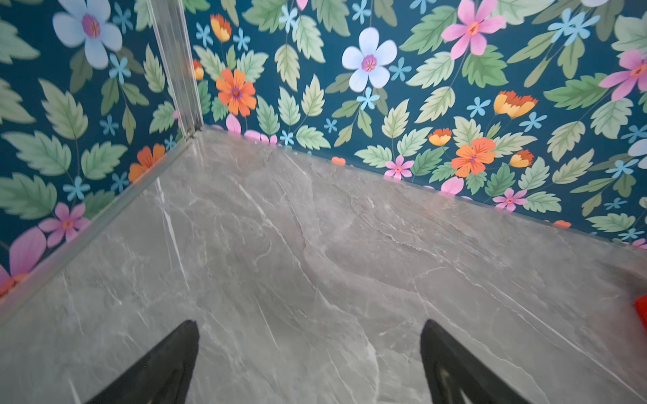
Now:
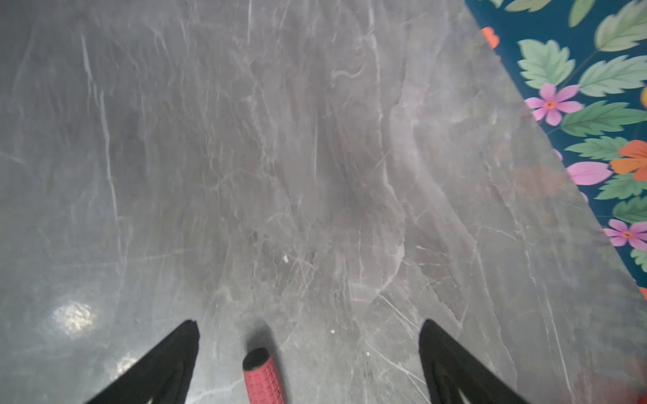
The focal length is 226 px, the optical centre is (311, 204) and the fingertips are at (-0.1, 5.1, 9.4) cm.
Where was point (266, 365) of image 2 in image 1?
out of view
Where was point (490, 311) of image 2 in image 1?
[468, 338]
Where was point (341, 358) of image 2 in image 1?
out of view
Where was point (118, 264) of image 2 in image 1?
out of view
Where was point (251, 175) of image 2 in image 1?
[229, 385]
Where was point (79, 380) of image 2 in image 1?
out of view
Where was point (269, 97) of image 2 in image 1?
[218, 314]
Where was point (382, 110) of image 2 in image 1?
[298, 258]
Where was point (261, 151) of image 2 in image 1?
[229, 359]
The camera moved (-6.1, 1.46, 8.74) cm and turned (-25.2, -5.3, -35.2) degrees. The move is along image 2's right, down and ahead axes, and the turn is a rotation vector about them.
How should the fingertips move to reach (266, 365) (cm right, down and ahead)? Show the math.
Match in image 1: out of view, so can't triangulate
Estimated depth ≈ 15.1 cm
Right of the camera ≈ -3.0 cm
Down from the camera ≈ 10.1 cm
Offset = (right, down, depth) − fingertips = (-3.0, 10.1, 15.1) − (-0.1, 5.1, 9.4) = (-2.9, 5.0, 5.7) cm
Would the fingertips close on that exact spot? no
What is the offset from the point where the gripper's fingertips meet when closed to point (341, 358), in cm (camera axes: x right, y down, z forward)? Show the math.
Match in image 1: out of view, so can't triangulate
Estimated depth ≈ 19.0 cm
Right of the camera ≈ 2.6 cm
Down from the camera ≈ 12.2 cm
Offset = (right, down, depth) − fingertips = (2.6, 12.2, 19.0) − (-0.1, 5.1, 9.4) = (2.7, 7.1, 9.6) cm
Would the fingertips close on that exact spot? no
